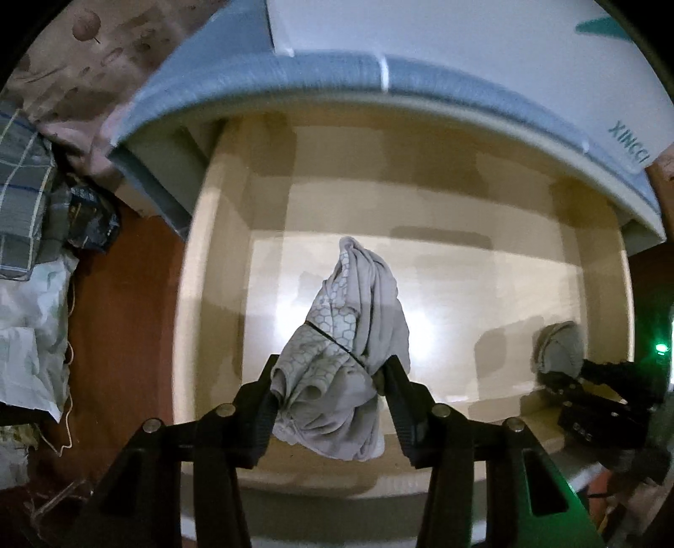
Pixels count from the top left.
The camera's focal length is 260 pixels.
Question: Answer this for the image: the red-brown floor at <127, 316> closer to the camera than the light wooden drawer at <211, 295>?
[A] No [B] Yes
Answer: [A]

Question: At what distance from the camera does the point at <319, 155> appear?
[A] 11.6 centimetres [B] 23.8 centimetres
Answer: [B]

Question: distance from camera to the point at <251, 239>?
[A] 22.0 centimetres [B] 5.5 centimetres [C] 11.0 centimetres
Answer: [A]

